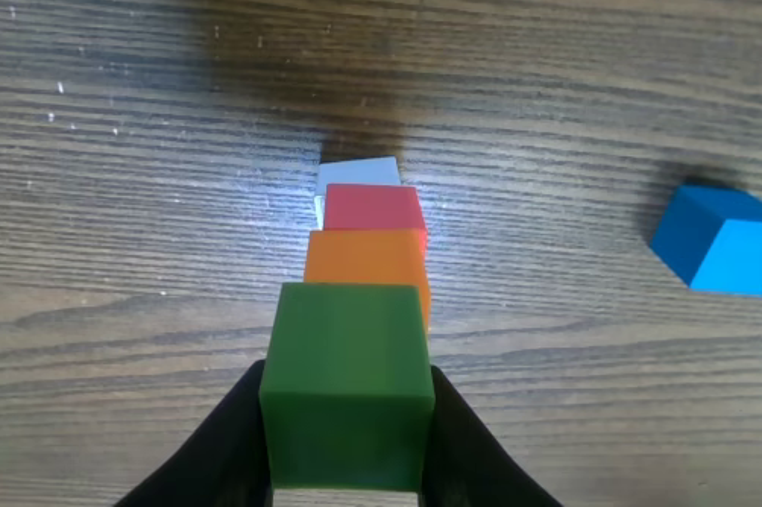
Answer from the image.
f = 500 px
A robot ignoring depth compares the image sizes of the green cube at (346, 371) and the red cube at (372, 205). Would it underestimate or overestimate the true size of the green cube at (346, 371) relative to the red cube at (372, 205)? overestimate
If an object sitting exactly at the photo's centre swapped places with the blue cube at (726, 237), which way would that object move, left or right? right
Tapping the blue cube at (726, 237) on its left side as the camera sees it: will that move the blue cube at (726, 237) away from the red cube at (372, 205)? yes
